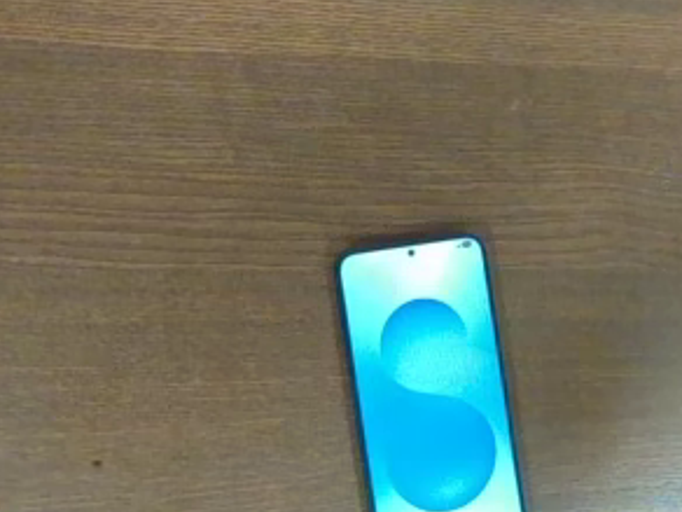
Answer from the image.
What's the z-distance of the desk at (75, 101) from the camera, in m? Digits only. 0.354
How far away from the viewer does the spot at pixel (356, 410) sit, in m? Digits only. 0.370
From this vantage point, how far off is the spot at pixel (288, 136), in m? Digits only. 0.372
What's the range from the camera to the spot at pixel (227, 185), in m? Digits only. 0.365
